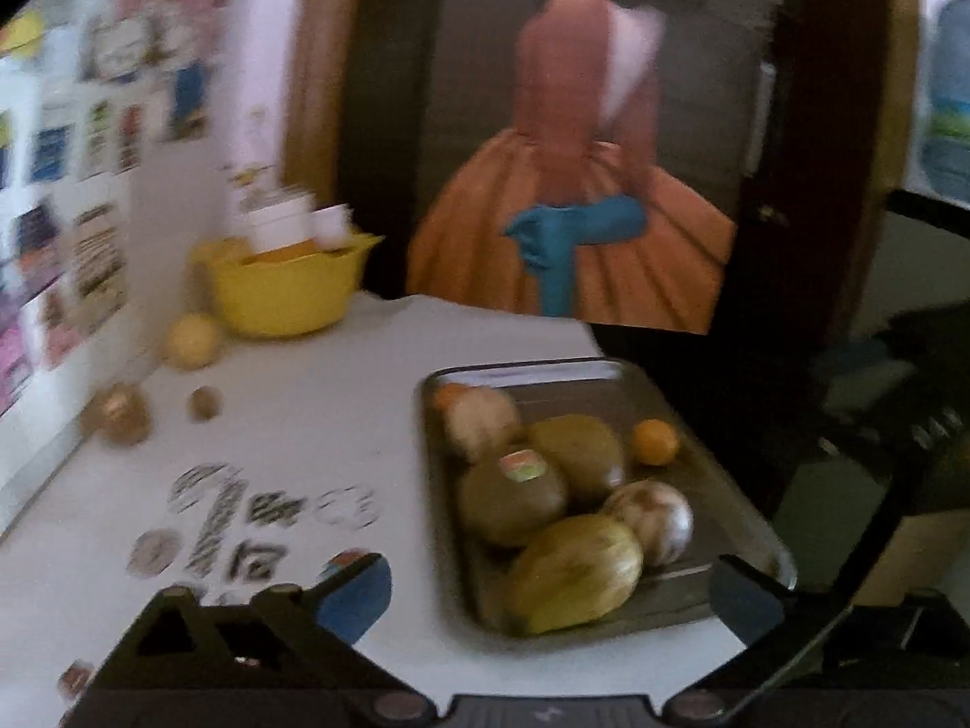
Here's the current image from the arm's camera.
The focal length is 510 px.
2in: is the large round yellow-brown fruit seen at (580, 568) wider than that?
Yep

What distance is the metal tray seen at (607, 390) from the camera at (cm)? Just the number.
46.4

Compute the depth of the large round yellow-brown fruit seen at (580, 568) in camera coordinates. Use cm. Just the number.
21.9

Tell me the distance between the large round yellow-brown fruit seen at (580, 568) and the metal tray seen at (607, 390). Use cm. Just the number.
26.8

